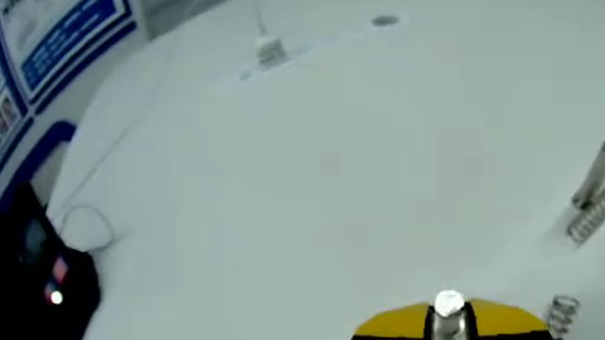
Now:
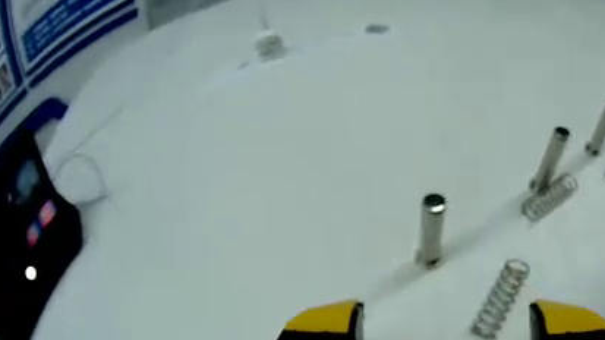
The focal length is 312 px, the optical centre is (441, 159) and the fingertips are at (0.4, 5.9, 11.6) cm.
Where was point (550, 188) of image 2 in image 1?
[594, 203]
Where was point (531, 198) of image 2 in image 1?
[576, 217]
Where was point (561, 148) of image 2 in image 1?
out of view
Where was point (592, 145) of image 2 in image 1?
out of view
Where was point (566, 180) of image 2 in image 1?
out of view
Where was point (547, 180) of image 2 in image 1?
[590, 195]
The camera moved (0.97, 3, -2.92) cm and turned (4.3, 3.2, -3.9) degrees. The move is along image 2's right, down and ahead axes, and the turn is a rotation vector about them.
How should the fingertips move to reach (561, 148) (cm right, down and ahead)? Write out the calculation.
Same point in image 1: out of view, so can't triangulate
Depth ~ 20.2 cm
Right of the camera ~ 8.2 cm
Down from the camera ~ -0.7 cm
Offset = (right, down, depth) - fingertips = (8.2, -0.7, 20.2) - (0.4, 5.9, 11.6) = (7.8, -6.6, 8.6) cm
Between the fingers? no
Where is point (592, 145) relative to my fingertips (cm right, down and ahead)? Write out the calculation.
Same point in image 1: out of view, so can't triangulate
Depth ~ 26.9 cm
Right of the camera ~ 14.2 cm
Down from the camera ~ -1.3 cm
Offset = (right, down, depth) - fingertips = (14.2, -1.3, 26.9) - (0.4, 5.9, 11.6) = (13.8, -7.2, 15.3) cm
Between the fingers? no
